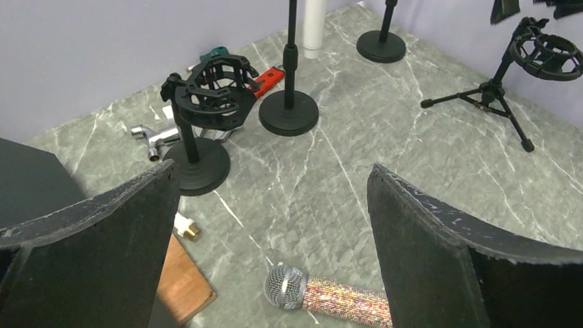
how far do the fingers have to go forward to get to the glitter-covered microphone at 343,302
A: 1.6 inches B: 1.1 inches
B
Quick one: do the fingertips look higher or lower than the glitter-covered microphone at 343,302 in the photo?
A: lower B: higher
B
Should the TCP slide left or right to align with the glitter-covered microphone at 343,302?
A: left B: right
B
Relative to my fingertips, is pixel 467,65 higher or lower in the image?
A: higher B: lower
A
